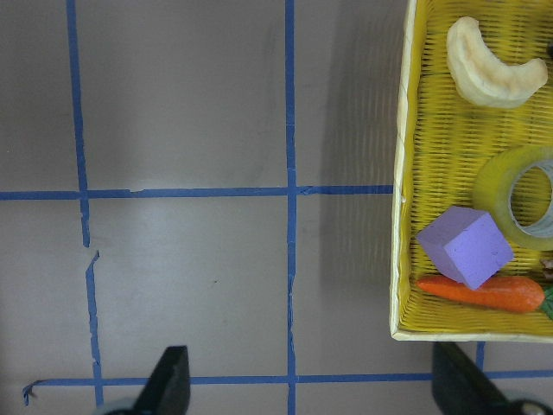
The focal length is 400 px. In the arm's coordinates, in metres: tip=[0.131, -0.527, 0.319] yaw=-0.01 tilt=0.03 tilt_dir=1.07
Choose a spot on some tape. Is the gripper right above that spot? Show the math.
Tape: at (498, 177)
Going straight down, the gripper lands at: (287, 236)
Gap right in the image ≈ 0.224 m
Gap up in the image ≈ 0.065 m
Image right, in the arm's axes = (cos(yaw), sin(yaw)) = (cos(-0.01), sin(-0.01)) = (1.000, -0.010)
Image up, in the arm's axes = (-sin(yaw), cos(yaw)) = (0.010, 1.000)
Move = gap right * image right + gap up * image up = 0.224 * (1.000, -0.010) + 0.065 * (0.010, 1.000) = (0.225, 0.063) m
Target = tip + move = (0.131, -0.527) + (0.225, 0.063) = (0.356, -0.464) m
Distance to move = sqrt(0.225^2 + 0.063^2) = 0.234 m
Lined up (within 0.02 m)? 0.234 >= 0.02, so no
